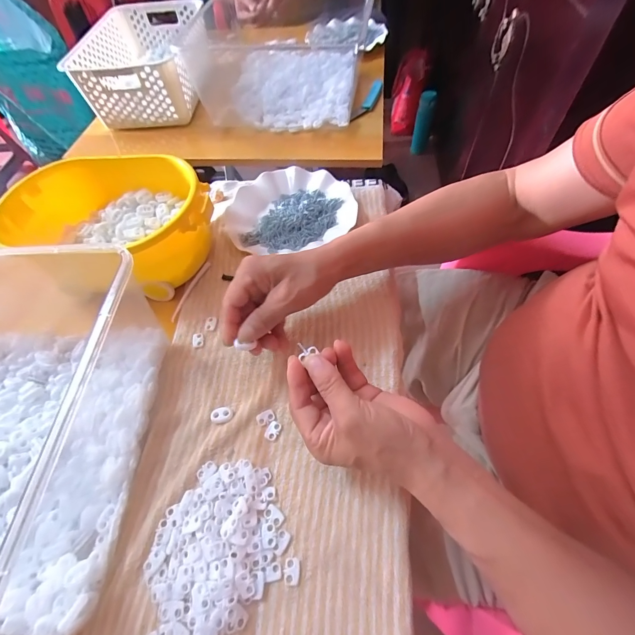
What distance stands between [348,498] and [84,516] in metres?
0.234

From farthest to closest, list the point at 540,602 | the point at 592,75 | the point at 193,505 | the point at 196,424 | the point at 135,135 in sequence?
the point at 135,135 > the point at 592,75 > the point at 196,424 > the point at 193,505 > the point at 540,602

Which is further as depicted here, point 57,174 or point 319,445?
point 57,174

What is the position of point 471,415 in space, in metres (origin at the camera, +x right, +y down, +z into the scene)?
(0.183, 0.117, 0.394)

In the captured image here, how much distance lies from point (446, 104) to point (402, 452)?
1.438 meters

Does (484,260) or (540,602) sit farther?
(484,260)

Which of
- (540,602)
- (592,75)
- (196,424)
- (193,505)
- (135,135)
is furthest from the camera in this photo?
(135,135)

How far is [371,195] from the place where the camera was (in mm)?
509

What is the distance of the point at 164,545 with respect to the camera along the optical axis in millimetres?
285

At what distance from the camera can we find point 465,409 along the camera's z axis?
39.8 centimetres

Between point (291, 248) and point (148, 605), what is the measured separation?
0.389 metres

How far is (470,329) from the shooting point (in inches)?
18.15

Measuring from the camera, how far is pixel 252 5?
36.25 inches

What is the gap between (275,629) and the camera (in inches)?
10.04

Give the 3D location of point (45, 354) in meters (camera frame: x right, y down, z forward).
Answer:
(-0.300, 0.041, 0.365)

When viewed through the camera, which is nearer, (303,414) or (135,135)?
(303,414)

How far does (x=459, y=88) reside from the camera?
1.212 m

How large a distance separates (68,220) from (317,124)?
16.88 inches

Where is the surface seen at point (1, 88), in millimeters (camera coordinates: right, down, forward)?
(-880, -636, 920)

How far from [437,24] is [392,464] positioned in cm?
147.1

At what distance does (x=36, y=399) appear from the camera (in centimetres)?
34.3

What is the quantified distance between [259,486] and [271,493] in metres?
0.013

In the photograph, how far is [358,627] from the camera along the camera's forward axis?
0.834ft
